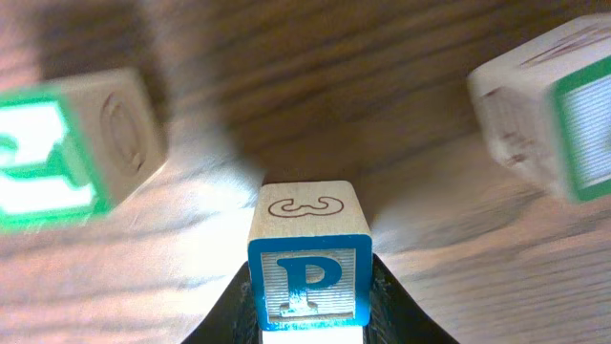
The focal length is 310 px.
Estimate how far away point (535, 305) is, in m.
0.12
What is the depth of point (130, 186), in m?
0.08
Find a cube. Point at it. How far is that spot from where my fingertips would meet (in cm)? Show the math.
Where the fingertips would meet: at (302, 284), depth: about 9.5 cm
Cube: at (310, 256), depth: about 7.6 cm
Ahead = object depth - fingertip depth = 7.6 - 9.5 = -1.9 cm
Right of the fingertips: about 0.2 cm
Down from the fingertips: about -1.4 cm
Straight-line distance = sqrt(ahead^2 + right^2 + down^2) = sqrt((-1.9)^2 + 0.2^2 + (-1.4)^2) = 2.4 cm
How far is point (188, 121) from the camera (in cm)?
9.2
